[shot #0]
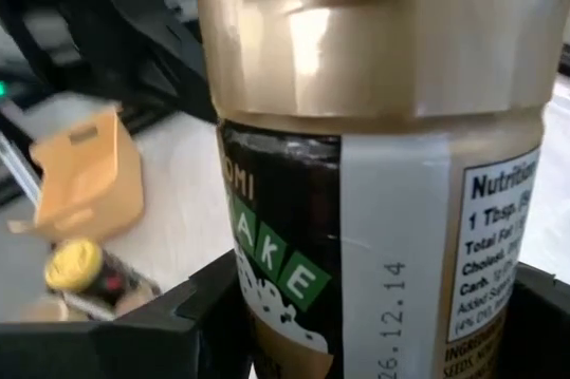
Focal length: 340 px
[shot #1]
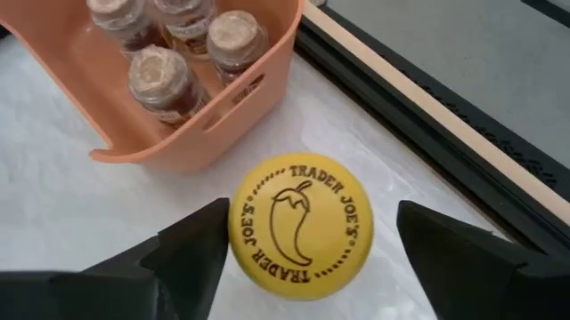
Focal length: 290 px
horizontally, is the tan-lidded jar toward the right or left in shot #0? Right
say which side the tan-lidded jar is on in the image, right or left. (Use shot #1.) Left
